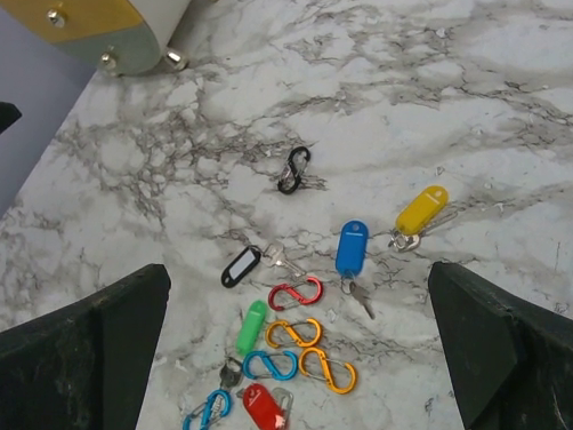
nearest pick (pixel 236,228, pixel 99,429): pixel 99,429
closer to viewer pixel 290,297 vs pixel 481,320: pixel 481,320
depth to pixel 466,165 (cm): 34.6
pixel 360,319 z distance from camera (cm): 34.0
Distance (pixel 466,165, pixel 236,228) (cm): 22.3
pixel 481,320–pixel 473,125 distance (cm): 29.2
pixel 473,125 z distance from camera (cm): 35.7
